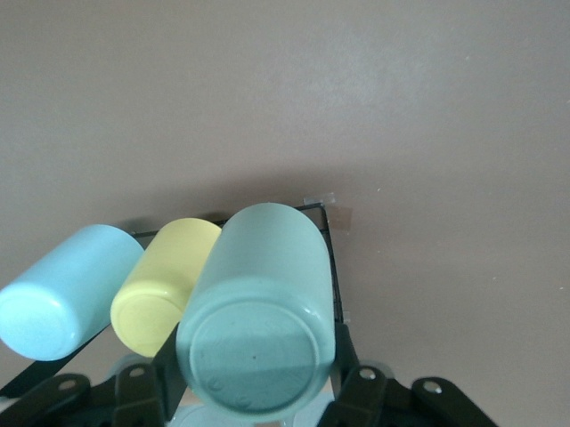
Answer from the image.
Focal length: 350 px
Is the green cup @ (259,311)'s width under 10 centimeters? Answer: yes
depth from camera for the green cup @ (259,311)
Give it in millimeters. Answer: 109 millimeters
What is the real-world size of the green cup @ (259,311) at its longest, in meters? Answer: 0.09 meters
